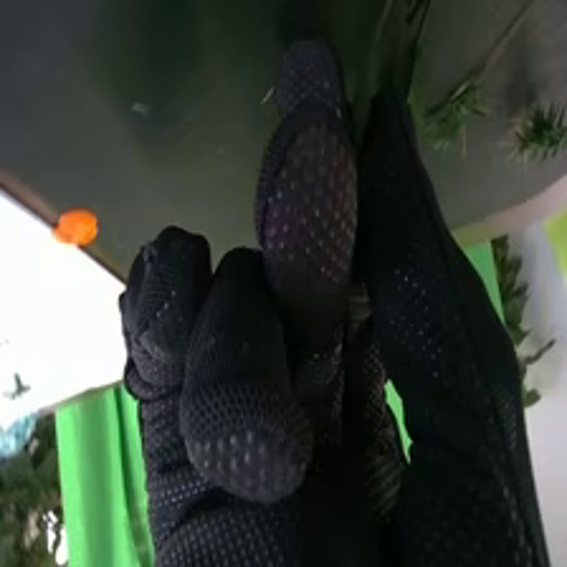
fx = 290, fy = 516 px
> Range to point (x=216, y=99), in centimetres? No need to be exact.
10 centimetres.
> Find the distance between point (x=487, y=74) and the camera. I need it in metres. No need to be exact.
0.13 metres.
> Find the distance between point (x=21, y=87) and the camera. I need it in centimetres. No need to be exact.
8 centimetres.
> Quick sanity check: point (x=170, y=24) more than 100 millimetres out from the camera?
No.
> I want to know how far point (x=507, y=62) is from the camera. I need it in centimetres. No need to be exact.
13 centimetres.
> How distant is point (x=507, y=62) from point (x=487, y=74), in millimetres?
8 millimetres.
